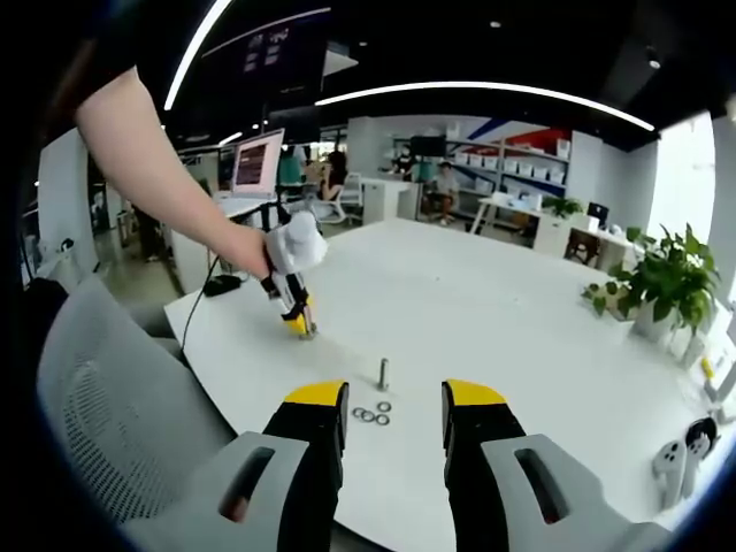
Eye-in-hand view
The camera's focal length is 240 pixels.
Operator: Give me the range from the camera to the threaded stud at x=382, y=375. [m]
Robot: 0.307
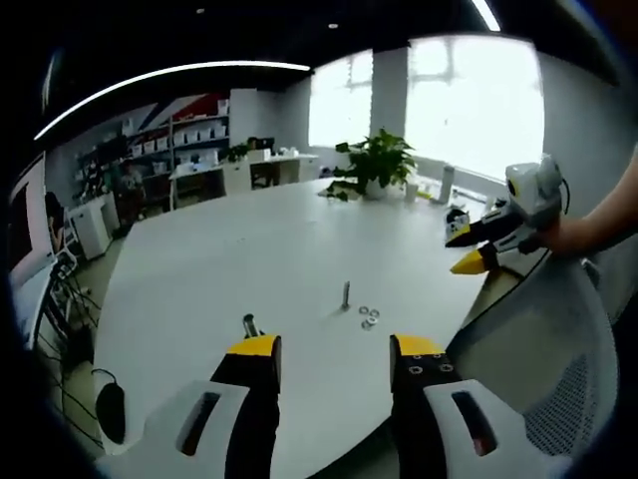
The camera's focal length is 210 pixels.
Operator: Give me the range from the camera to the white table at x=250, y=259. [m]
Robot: 0.509
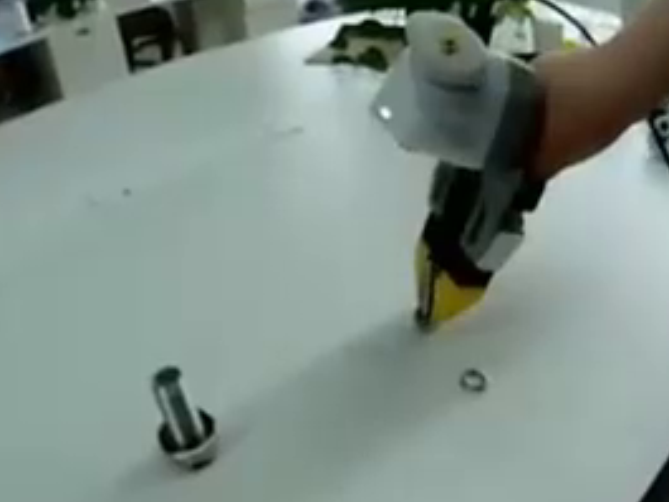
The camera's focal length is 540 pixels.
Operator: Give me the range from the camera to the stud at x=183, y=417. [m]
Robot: 0.273
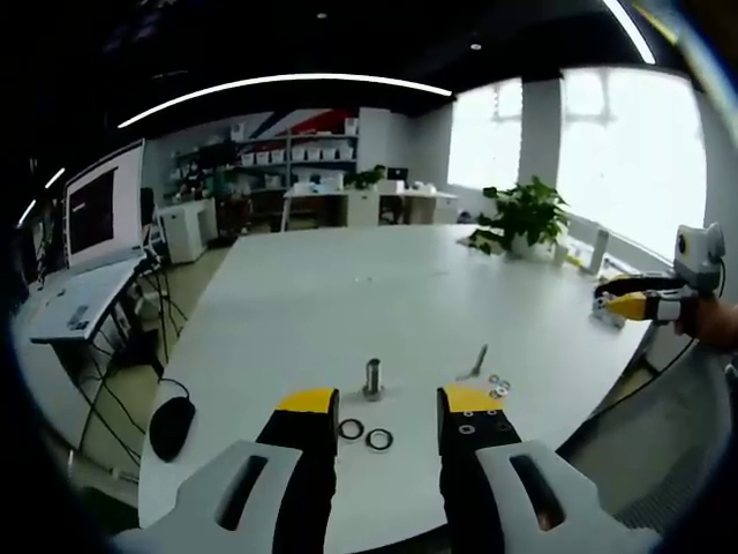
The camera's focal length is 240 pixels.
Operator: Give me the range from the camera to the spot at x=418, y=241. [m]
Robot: 1.026
